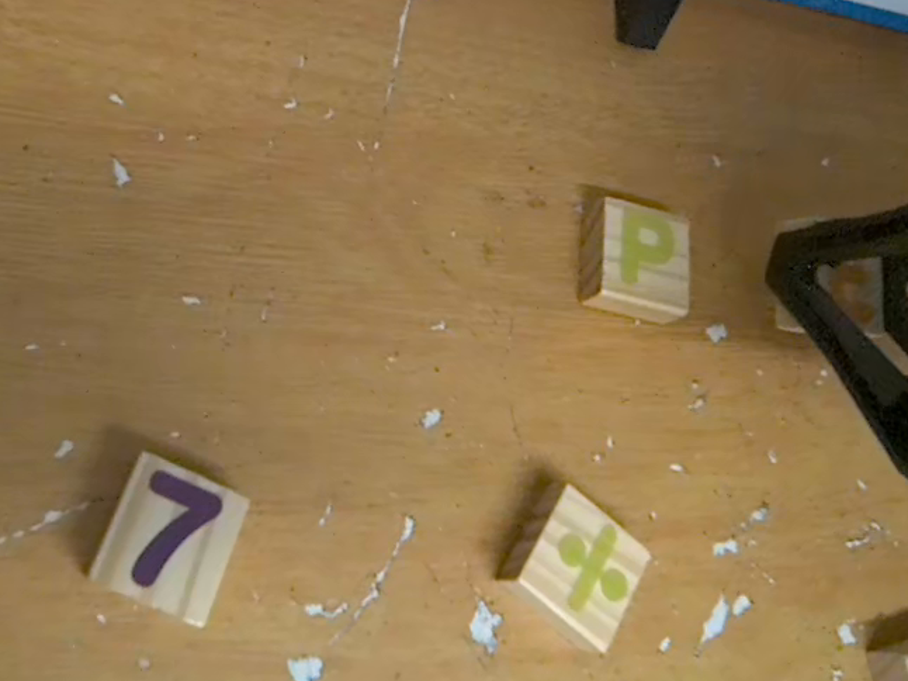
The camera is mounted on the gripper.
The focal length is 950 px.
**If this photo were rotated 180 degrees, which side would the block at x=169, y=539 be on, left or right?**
right

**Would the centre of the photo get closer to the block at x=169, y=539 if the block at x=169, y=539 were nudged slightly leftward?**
no

